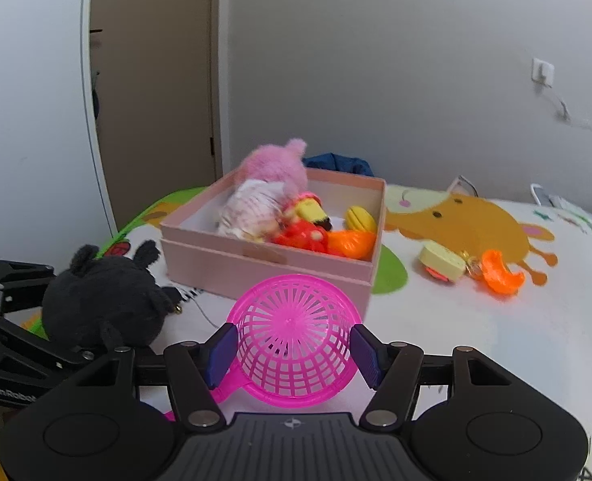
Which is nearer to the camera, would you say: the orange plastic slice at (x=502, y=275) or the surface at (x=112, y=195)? the orange plastic slice at (x=502, y=275)
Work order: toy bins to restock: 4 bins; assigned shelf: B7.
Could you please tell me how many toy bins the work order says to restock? 4 bins
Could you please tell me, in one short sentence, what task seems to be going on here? A robot gripper seems to be picking up or moving a pink plastic strainer on a table of toys.
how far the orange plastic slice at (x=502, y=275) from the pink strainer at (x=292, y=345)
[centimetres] 28.5 centimeters
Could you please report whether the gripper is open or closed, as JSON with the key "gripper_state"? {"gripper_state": "open"}
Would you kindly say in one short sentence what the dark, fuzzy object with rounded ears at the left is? It appears to be a black stuffed animal toy.
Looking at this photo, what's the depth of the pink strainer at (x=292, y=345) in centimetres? 13.3 centimeters
